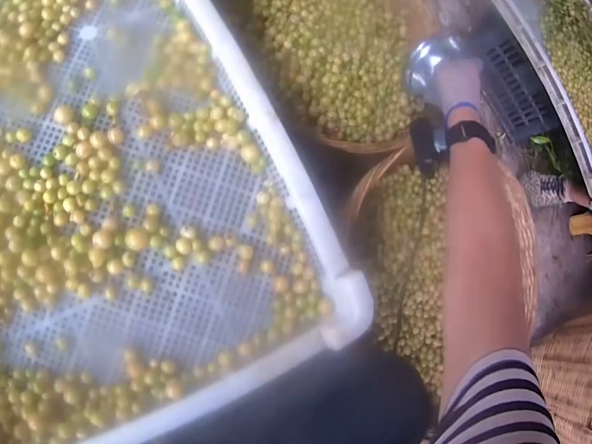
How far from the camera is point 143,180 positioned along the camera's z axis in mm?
385

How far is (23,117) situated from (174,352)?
0.987ft

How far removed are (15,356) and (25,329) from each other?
0.03 meters

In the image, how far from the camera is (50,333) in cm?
32.9

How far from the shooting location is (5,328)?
0.31m

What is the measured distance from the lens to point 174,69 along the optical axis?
1.319 feet

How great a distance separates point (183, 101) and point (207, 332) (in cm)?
25.1

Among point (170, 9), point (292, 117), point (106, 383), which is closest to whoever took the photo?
point (106, 383)

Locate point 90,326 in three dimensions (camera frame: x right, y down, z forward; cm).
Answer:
(-20.3, 10.8, 34.7)

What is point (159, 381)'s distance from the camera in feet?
1.15

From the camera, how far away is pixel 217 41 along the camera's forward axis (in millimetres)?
398

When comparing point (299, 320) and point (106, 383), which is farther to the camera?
point (299, 320)

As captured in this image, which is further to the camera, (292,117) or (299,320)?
(292,117)

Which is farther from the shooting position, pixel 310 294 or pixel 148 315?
pixel 310 294

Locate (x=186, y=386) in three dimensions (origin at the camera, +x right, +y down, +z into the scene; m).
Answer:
(-0.105, 0.170, 0.367)

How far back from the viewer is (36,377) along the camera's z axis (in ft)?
1.00

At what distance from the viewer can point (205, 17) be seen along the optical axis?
39.6 cm

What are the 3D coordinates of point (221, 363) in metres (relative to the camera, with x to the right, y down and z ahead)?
(-0.072, 0.147, 0.386)

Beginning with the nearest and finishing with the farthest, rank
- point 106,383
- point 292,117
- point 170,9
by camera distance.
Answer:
point 106,383 → point 170,9 → point 292,117

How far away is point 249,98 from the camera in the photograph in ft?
1.33

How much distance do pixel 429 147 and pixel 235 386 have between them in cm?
33.0

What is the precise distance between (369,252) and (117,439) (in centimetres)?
47.6

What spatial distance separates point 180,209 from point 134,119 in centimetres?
11.1
